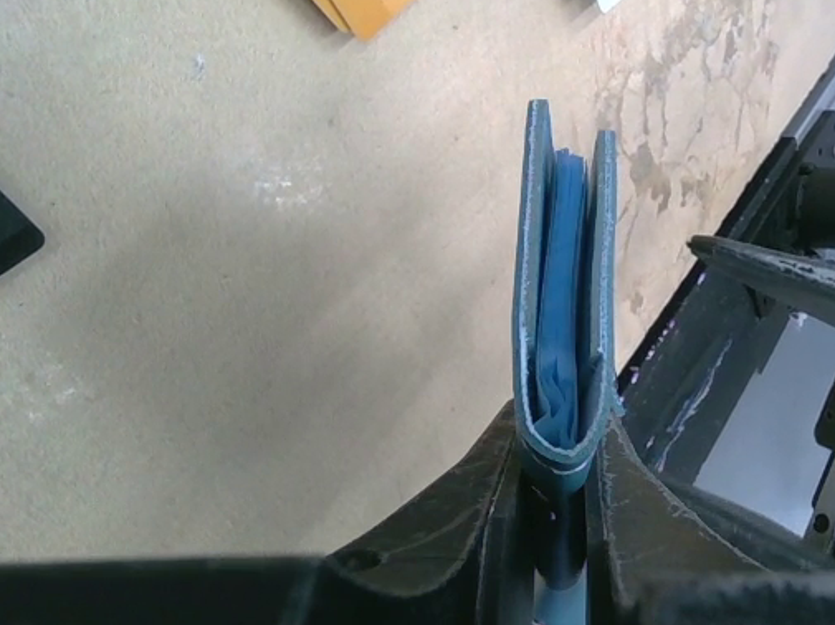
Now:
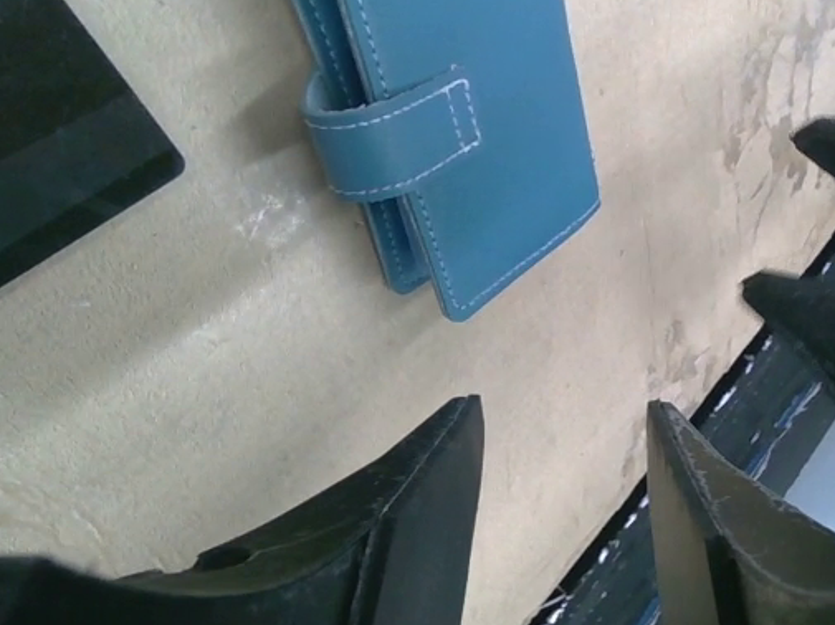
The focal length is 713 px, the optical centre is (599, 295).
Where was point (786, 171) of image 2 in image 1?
[649, 193]
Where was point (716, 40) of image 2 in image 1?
[565, 82]
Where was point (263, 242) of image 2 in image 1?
[132, 302]
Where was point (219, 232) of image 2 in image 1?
[86, 297]
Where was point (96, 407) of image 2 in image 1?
out of view
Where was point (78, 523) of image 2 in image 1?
out of view
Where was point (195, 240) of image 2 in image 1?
[64, 306]
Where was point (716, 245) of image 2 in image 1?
hidden
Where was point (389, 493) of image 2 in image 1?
on the gripper
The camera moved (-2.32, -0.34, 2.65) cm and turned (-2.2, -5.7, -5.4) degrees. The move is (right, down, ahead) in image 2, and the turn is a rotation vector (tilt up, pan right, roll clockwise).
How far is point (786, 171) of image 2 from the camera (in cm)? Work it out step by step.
In image 1: (649, 193)
Lens distortion: small
Corrected for the turn = (649, 193) rotated by (2.2, 5.7, 5.4) degrees = (732, 172)
Parallax in x = 732 − 786 = -54 px
Pixels from centre = 732 − 599 = 133 px
Depth = (focal length × move right − pixels from centre × move ahead) ÷ parallax = (713 × (-2.32) − 133 × 2.65) ÷ (-54) = (-1654.16 − 352.45) ÷ (-54) = -2006.61 ÷ (-54) = 37.2 cm
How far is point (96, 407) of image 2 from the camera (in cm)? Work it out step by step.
In image 1: out of view, so can't triangulate
Depth by eye ≈ 15.9 cm
